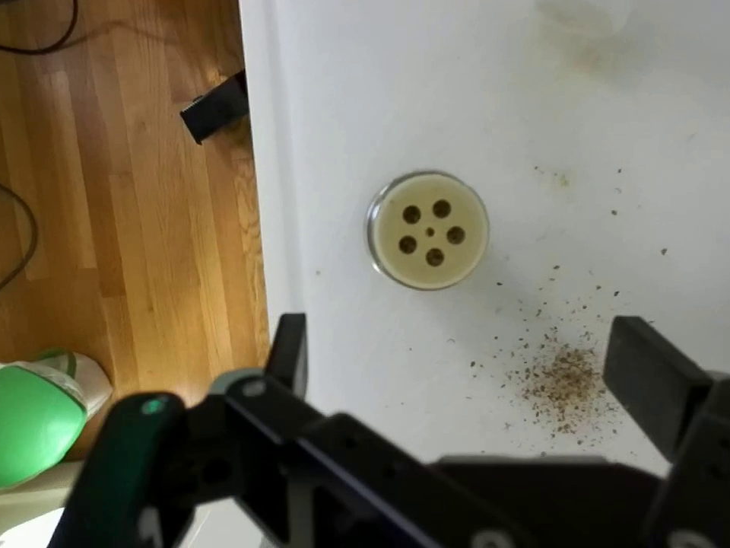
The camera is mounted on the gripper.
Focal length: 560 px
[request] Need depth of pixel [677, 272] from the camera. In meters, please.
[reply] 0.298 m
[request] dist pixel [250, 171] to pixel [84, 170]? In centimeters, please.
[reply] 39.3 cm
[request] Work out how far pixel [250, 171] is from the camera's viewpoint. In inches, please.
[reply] 50.1 in
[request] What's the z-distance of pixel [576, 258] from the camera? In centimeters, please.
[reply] 29.7 cm
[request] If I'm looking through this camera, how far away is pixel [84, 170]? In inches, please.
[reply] 50.7 in
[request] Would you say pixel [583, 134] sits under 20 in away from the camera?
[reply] Yes
